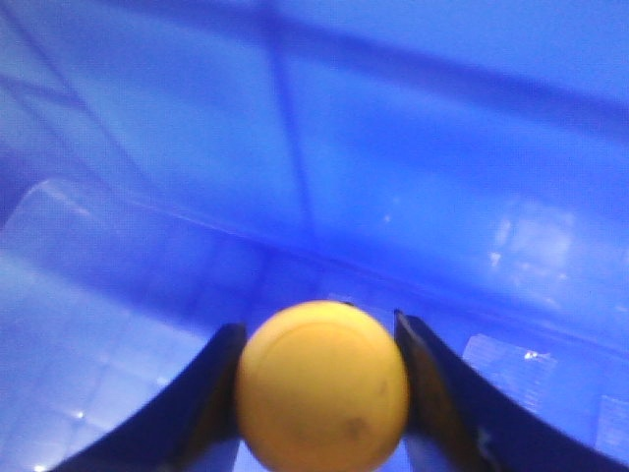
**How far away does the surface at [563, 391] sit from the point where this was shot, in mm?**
172 millimetres

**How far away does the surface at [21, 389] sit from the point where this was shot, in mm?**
176 millimetres

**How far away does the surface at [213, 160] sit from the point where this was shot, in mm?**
153 millimetres

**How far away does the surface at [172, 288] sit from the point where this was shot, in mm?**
198 millimetres

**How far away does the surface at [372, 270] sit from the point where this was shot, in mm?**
190 millimetres

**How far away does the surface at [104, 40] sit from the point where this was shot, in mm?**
116 millimetres

